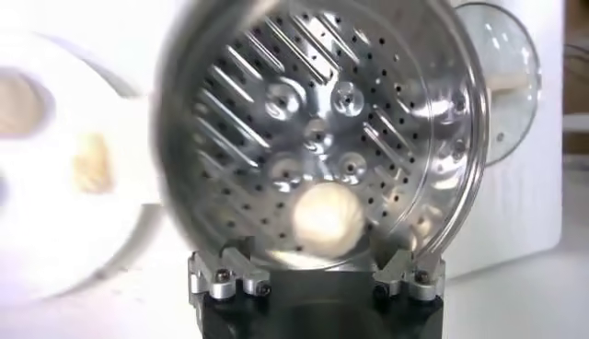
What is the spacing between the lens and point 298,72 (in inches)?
12.12

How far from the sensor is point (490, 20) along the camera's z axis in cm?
55.2

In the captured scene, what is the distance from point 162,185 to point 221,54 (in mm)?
136

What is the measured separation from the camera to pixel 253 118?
0.30m

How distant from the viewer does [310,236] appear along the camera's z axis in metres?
0.31

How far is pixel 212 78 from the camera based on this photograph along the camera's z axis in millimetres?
285

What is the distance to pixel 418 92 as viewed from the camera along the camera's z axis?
1.135 feet

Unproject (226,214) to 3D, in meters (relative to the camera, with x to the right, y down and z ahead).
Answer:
(-0.071, 0.041, 0.304)

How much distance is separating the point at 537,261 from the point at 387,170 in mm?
521

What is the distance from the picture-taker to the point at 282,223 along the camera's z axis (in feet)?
1.06

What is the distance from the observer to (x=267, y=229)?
318mm

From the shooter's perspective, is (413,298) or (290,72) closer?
(413,298)

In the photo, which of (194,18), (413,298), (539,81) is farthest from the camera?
(539,81)

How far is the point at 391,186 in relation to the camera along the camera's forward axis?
356mm

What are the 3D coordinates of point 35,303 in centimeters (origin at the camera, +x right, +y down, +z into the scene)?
(-33.6, 16.6, 38.8)

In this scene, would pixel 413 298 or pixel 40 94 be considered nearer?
pixel 413 298

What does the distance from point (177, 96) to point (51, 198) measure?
0.861 feet

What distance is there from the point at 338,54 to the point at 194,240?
0.23 m

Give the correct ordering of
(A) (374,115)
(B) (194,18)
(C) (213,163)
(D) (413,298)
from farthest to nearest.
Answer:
1. (A) (374,115)
2. (C) (213,163)
3. (B) (194,18)
4. (D) (413,298)

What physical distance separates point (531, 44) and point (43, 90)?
31.53 inches

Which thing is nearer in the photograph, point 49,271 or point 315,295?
point 315,295

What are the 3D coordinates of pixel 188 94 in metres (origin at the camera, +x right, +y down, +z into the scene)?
(-0.097, -0.070, 0.270)

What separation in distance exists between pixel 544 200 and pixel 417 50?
541mm
